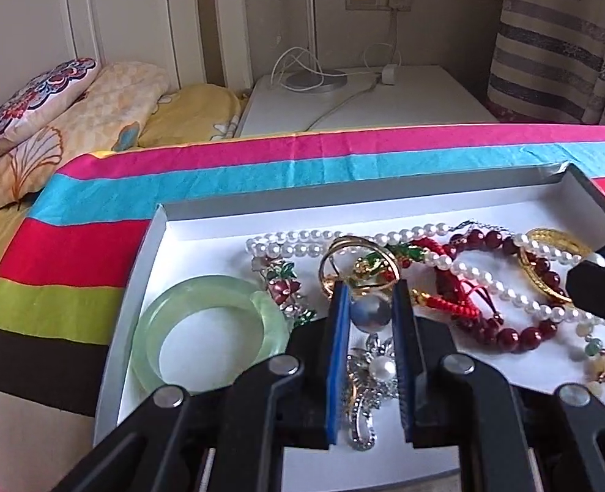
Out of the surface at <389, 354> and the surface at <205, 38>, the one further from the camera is the surface at <205, 38>.
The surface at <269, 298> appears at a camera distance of 18.1 cm.
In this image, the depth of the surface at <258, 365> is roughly 8.6 cm.
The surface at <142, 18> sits 80.2 cm from the camera.
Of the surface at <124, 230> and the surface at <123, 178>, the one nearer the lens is the surface at <124, 230>.
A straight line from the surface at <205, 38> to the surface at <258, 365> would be 99.2 cm long.
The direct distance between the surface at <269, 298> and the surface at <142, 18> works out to 96.5 cm.
